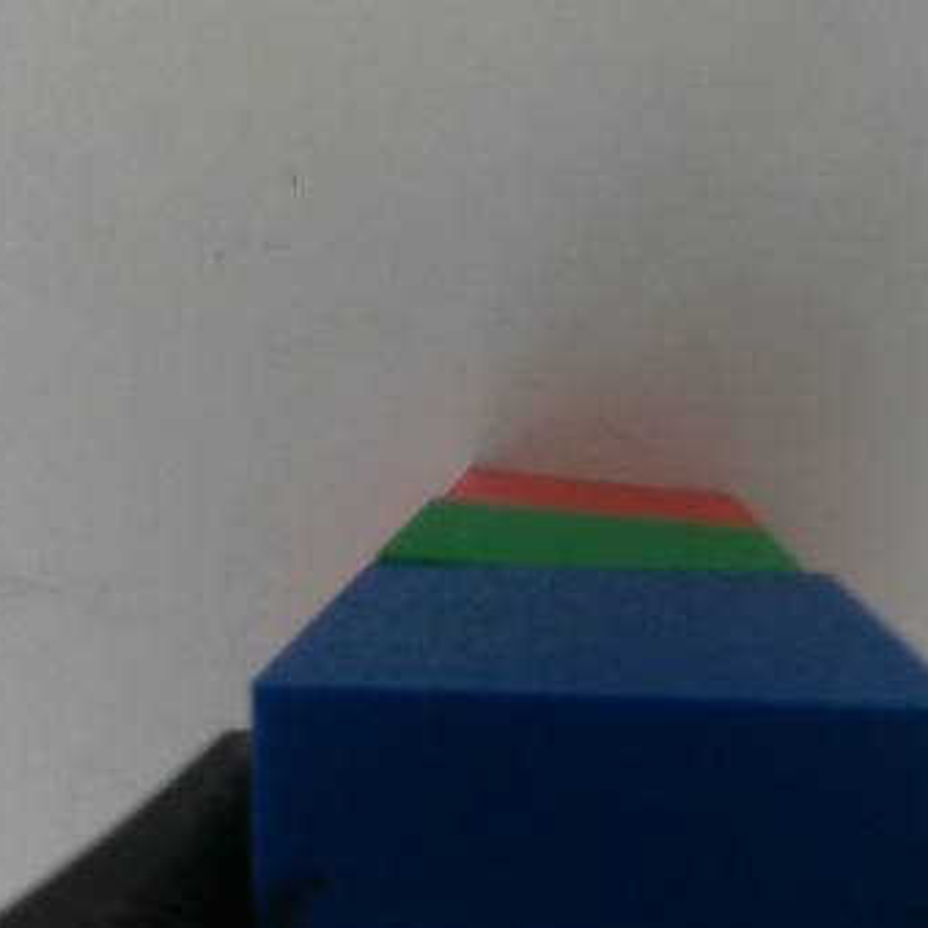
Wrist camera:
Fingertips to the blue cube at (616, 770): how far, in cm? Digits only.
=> 2.9
